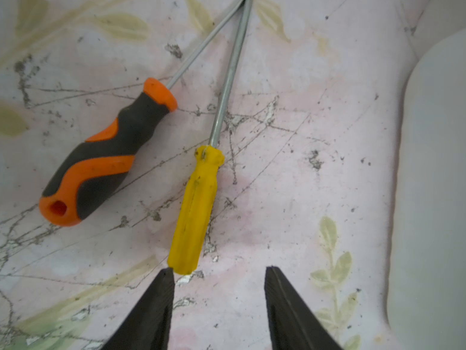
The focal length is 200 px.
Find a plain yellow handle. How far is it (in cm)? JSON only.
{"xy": [197, 208], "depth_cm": 10.9}
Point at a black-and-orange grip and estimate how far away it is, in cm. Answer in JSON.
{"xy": [103, 158], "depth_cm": 9.2}
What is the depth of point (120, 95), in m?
0.112
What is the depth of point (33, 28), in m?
0.102
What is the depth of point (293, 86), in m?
0.131
